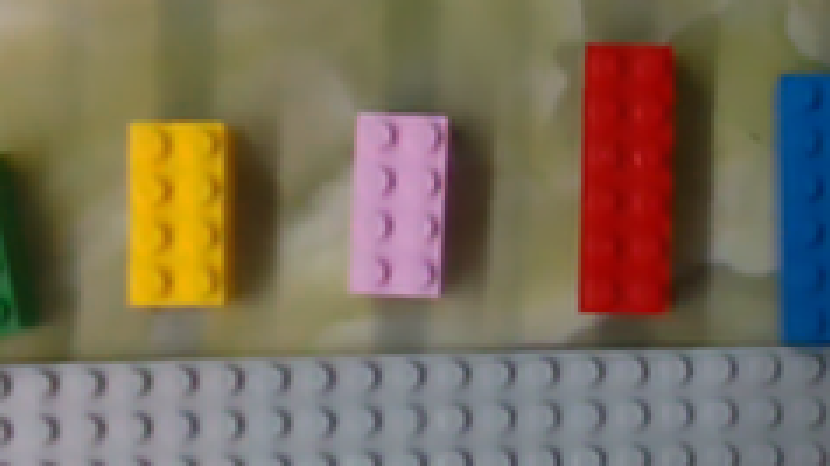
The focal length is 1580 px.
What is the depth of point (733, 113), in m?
0.28
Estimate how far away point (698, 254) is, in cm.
27.9
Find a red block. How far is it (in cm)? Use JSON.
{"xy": [628, 68], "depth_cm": 26.9}
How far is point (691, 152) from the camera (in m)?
0.28
